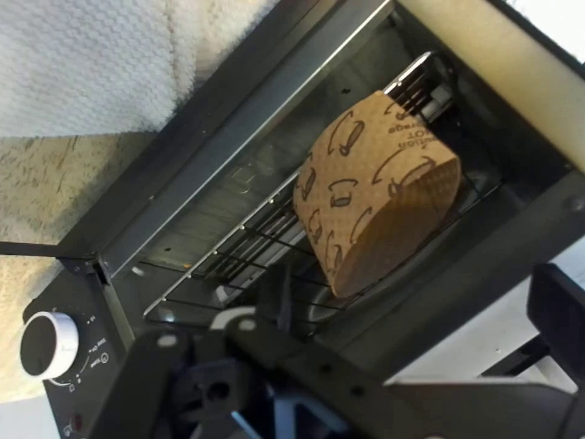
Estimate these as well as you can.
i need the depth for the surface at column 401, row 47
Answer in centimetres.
approximately 28.7 centimetres
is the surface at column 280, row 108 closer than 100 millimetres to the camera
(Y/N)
N
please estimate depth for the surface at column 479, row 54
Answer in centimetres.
approximately 20.6 centimetres
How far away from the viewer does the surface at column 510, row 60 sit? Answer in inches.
approximately 7.8 inches
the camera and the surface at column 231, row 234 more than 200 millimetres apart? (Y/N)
Y
